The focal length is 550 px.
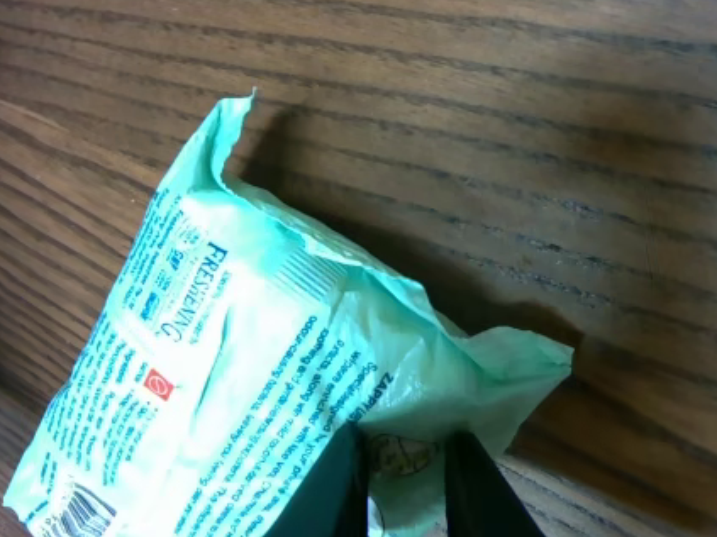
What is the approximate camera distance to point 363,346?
0.087 meters

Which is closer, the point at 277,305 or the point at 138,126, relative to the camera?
the point at 277,305

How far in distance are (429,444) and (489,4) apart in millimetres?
76

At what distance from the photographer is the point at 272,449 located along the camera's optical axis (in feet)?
0.313

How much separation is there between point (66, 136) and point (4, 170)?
0.085 feet

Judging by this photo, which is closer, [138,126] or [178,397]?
[178,397]

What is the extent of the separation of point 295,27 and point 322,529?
92 mm

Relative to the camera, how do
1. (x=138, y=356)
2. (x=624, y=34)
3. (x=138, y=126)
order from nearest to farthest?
(x=624, y=34) → (x=138, y=356) → (x=138, y=126)

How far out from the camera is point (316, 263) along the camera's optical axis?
91 mm

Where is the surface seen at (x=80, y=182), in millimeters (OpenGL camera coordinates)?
(-68, 22, -145)

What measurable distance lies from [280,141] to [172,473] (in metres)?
0.067

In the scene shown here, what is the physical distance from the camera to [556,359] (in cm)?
9.0

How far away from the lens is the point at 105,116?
5.44 inches

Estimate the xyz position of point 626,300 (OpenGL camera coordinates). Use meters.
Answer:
(0.046, -0.006, -0.089)

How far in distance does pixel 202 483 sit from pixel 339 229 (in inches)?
2.09

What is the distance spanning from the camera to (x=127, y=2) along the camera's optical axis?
13.1 centimetres

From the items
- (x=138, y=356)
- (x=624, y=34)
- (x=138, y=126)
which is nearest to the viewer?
(x=624, y=34)

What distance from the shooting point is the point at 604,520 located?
0.312ft

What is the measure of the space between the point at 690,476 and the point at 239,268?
0.083 metres

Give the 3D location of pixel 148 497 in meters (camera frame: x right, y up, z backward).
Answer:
(-0.039, -0.043, -0.108)

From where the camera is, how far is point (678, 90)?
0.267 ft

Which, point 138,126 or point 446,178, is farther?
point 138,126

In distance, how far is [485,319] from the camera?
0.331ft
